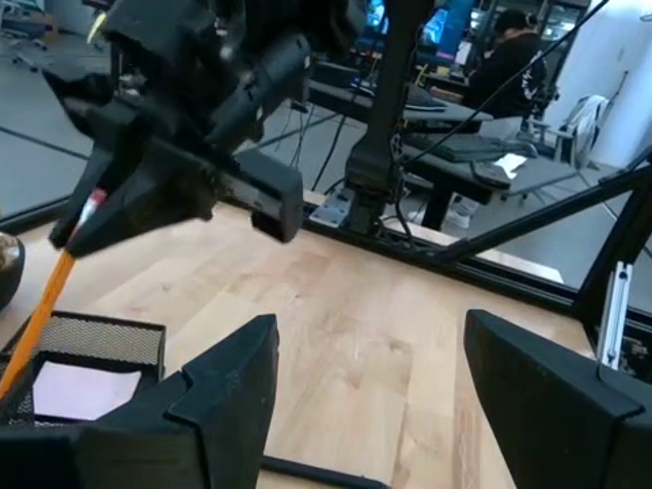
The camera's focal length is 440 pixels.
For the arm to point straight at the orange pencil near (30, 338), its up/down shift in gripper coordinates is 7.5 cm down.
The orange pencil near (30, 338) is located 22.4 cm from the end effector's fingertips.
